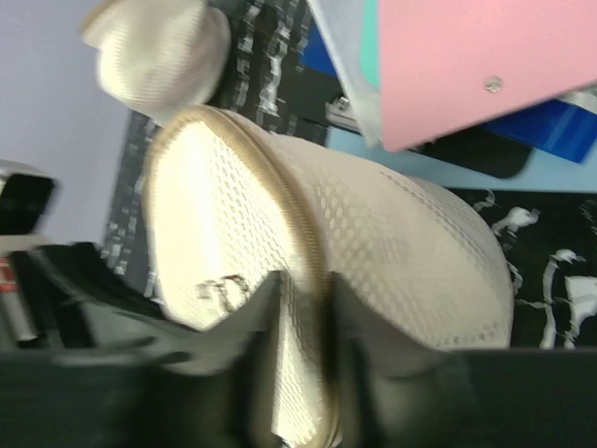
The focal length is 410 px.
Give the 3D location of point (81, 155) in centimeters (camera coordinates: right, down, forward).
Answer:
(-35.7, -11.3, 67.0)

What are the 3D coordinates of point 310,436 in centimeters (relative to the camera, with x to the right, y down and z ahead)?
(0.4, 7.6, 14.3)

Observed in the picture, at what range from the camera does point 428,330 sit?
155 mm

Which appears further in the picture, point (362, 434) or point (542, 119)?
point (542, 119)

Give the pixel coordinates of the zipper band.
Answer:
(302, 287)

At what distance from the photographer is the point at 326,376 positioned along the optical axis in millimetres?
131

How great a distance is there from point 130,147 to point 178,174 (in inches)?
20.95

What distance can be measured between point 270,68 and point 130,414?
41.2 cm

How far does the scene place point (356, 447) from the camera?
75mm

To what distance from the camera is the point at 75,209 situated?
26.40 inches

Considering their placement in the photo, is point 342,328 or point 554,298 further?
point 554,298

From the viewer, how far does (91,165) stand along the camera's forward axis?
2.235ft

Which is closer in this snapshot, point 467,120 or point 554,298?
point 554,298

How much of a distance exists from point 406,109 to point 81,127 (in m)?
0.602

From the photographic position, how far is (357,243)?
14.4 centimetres

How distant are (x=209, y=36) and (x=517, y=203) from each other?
0.373m

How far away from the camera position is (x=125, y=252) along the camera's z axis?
1.956 ft

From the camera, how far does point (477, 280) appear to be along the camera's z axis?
17.7 centimetres
